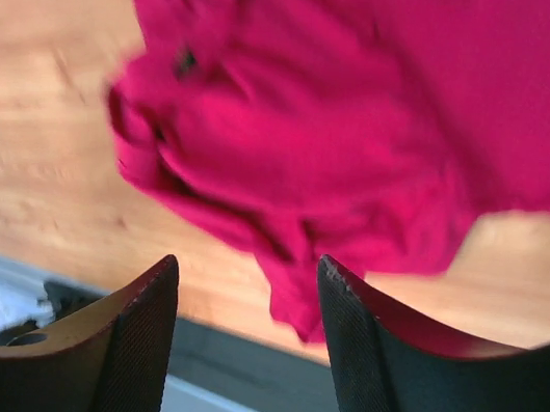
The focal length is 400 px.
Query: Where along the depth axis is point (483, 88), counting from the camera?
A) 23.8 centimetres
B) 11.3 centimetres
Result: A
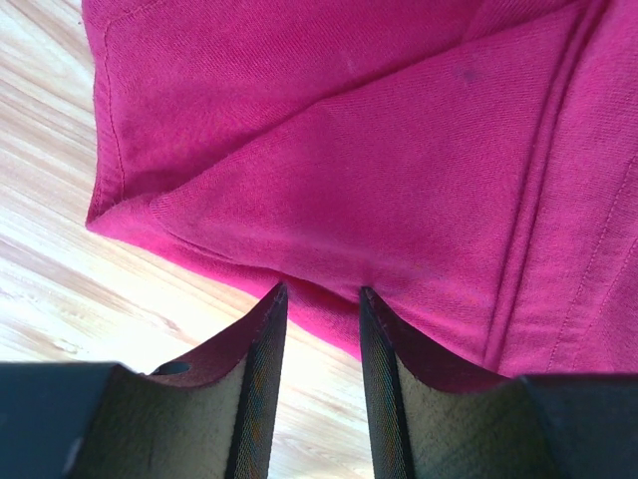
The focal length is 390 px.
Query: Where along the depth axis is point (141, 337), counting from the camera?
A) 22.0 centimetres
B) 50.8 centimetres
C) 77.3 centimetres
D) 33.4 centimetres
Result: A
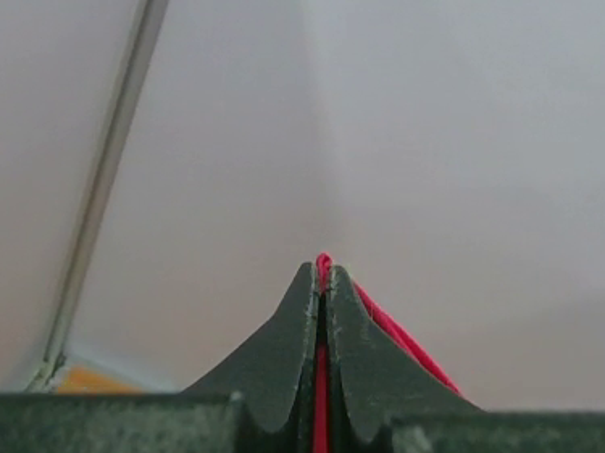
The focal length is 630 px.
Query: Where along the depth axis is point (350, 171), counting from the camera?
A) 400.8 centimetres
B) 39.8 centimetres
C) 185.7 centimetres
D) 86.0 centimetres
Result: D
